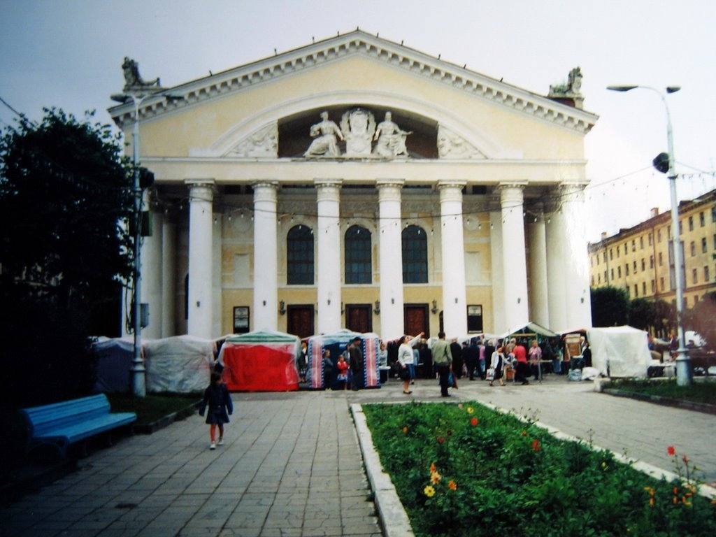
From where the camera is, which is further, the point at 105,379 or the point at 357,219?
the point at 357,219

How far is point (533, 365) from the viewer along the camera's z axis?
31594 millimetres

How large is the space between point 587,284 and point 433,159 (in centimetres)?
1021

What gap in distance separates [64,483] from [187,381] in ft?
52.4

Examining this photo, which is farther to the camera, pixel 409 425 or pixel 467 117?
pixel 467 117

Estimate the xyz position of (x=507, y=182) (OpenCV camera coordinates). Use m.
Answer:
(7.65, -4.40, 38.34)

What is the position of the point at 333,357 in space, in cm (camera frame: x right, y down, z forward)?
(-91, 335, 2823)

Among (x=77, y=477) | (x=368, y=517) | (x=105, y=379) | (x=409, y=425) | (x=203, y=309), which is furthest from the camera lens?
(x=203, y=309)

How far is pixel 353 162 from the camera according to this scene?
3791 centimetres

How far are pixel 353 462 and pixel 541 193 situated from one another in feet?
109

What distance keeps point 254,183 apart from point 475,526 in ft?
106

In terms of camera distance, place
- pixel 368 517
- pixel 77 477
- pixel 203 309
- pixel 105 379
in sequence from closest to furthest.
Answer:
1. pixel 368 517
2. pixel 77 477
3. pixel 105 379
4. pixel 203 309

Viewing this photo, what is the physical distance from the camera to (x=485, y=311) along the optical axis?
4166cm

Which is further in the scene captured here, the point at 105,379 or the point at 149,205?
the point at 149,205

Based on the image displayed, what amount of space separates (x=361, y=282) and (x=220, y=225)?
8.28 meters

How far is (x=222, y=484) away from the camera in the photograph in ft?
31.4

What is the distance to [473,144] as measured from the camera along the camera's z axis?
38.6m

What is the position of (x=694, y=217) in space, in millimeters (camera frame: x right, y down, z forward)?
(25717, -3872, 57438)

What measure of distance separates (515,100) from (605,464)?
32885 mm

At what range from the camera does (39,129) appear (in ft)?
68.3

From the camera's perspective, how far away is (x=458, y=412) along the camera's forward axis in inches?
606

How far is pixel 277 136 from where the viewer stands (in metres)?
38.2

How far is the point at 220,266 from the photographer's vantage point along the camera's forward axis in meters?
40.7
